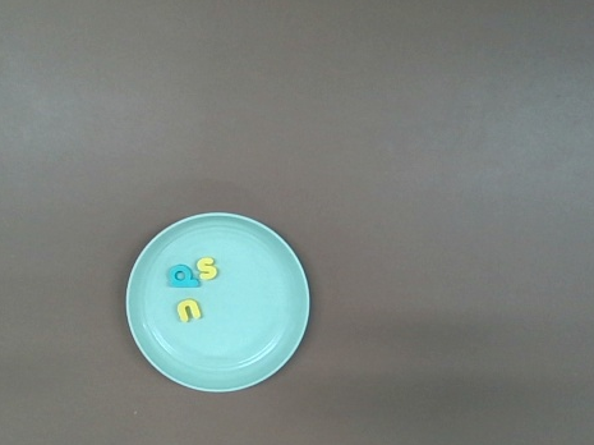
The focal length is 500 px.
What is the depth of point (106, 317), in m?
0.565
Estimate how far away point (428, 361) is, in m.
0.574
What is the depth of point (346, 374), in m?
0.577
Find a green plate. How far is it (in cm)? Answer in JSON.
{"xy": [251, 348], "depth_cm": 56.6}
